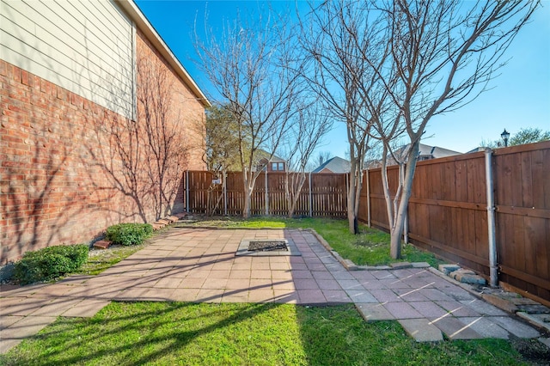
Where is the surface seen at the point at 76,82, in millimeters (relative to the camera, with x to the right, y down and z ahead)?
(-3805, -1915, 4387)

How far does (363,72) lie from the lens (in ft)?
15.1

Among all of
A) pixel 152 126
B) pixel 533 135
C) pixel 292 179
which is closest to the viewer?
pixel 152 126

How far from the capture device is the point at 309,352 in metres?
1.75

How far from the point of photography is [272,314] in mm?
2252

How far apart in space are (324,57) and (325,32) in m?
0.44

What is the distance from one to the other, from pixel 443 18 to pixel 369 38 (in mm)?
1242

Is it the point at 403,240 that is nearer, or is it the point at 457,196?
the point at 457,196

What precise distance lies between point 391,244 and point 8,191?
5.81m

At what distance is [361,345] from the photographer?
6.00 feet

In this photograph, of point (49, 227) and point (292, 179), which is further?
point (292, 179)

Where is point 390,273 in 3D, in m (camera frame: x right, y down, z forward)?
(1.68, 1.32, 3.33)

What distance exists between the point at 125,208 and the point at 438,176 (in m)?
6.94

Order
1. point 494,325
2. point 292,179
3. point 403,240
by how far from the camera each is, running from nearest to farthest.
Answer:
point 494,325 < point 403,240 < point 292,179

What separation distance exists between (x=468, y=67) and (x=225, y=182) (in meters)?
7.41

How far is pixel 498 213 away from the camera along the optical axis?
9.16 ft

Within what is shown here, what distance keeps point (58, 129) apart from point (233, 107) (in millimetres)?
4545

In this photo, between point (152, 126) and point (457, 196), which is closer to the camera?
point (457, 196)

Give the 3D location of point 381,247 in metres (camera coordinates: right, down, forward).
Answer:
(2.10, 1.26, 4.51)

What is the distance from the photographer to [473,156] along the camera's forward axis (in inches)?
125

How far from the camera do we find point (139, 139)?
6570mm

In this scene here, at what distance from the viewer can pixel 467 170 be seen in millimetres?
3266

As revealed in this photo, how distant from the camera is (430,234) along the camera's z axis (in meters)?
4.07
